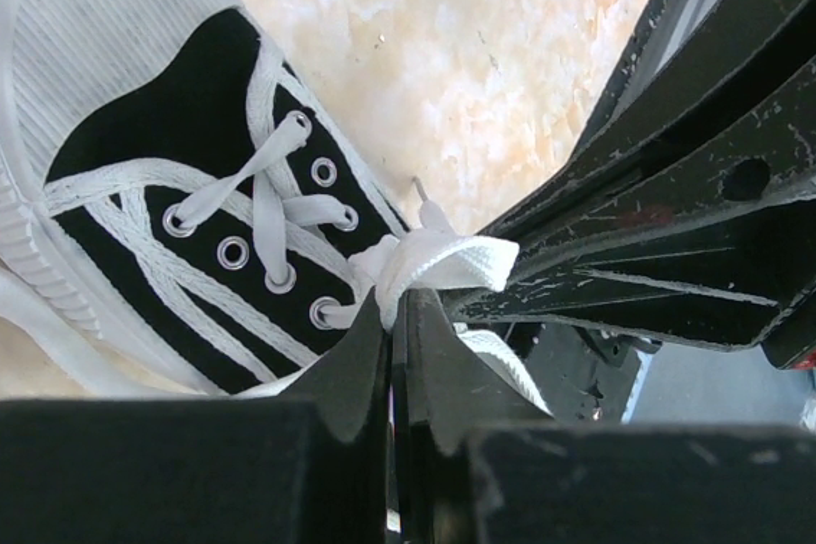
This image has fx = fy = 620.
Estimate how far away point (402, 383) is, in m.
0.09
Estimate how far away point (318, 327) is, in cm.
16.8
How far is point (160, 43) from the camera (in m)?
0.16
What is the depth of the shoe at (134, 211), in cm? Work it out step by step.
Physical size ≈ 10.2 cm
Endpoints: (25, 329), (281, 54)
Apparent size = √((281 - 25)² + (329 - 54)²) = 376 px
Depth = focal length × physical size / apparent size = 620 × 10.2 / 376 = 16.8 cm
